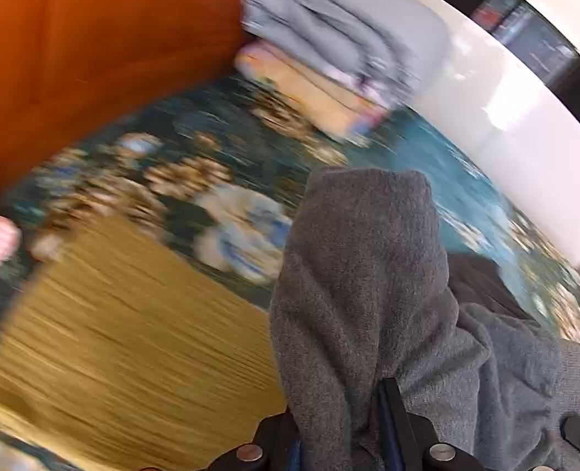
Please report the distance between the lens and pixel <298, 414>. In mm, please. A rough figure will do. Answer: 92 millimeters.
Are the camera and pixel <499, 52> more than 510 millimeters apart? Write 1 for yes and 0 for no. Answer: 1
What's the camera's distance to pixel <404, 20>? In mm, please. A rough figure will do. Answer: 694 millimeters.
